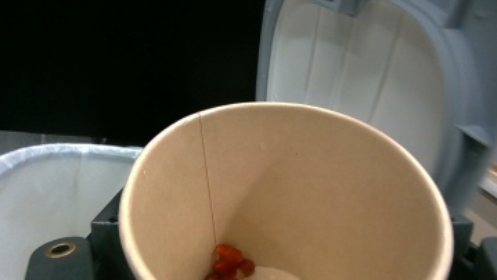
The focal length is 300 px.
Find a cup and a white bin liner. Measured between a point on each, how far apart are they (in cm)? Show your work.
Cup: at (280, 208), depth ≈ 13.4 cm
White bin liner: at (31, 201), depth ≈ 23.5 cm
Difference in the image plane ≈ 18.2 cm
Depth difference = 23.5 − 13.4 = 10.1 cm
Straight-line distance = √(difference in the image plane² + depth difference²) = √(18.2² + 10.1²) = 20.8 cm
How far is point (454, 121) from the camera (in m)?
0.092
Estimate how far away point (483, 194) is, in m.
1.164
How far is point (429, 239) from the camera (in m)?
0.068
